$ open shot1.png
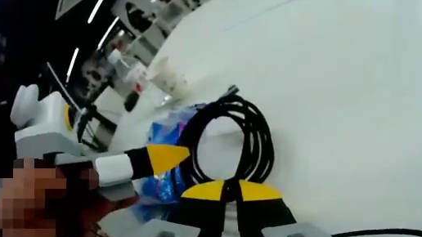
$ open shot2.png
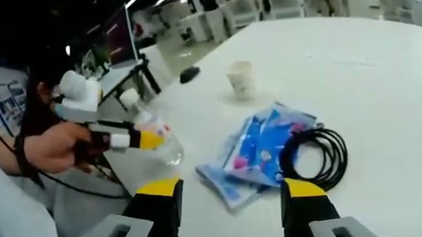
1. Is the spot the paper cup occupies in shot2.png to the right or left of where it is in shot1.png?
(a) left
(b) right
b
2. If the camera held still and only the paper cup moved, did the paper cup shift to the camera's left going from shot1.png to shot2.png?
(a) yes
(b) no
b
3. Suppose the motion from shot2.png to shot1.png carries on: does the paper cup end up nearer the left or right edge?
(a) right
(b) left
b
